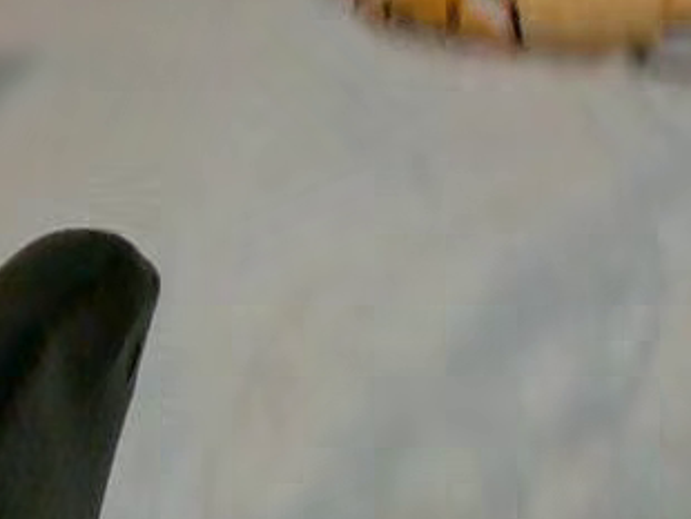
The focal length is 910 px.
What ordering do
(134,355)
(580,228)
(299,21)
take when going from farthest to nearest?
(299,21)
(580,228)
(134,355)

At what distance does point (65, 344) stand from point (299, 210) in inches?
13.45

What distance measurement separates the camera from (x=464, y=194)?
416mm

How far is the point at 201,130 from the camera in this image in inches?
19.29

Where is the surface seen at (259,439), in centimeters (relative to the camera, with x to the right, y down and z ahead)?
(-2.9, 6.1, 31.5)

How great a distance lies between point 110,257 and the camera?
0.09 metres

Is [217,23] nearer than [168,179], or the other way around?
[168,179]

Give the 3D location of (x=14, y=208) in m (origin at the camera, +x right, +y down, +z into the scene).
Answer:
(-0.159, -0.025, 0.439)

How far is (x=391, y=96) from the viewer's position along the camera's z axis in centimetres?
50.1

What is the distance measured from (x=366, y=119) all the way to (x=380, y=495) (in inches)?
9.41

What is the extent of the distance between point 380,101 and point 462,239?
0.451 ft

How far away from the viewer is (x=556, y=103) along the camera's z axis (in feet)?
1.56

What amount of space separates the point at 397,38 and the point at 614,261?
0.25m

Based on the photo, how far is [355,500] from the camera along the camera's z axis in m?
0.30

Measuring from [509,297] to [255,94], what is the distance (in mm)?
226

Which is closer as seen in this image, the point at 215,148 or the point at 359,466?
the point at 359,466

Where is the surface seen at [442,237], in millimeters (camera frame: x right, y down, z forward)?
(43, -10, 393)

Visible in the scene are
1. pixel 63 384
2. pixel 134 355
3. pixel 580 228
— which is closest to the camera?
pixel 63 384

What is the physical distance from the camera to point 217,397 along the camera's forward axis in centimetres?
33.1

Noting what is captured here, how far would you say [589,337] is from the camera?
34.3cm

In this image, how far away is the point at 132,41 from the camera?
0.59 metres

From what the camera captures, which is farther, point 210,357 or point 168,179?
point 168,179

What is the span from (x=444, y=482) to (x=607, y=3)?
32.3 centimetres
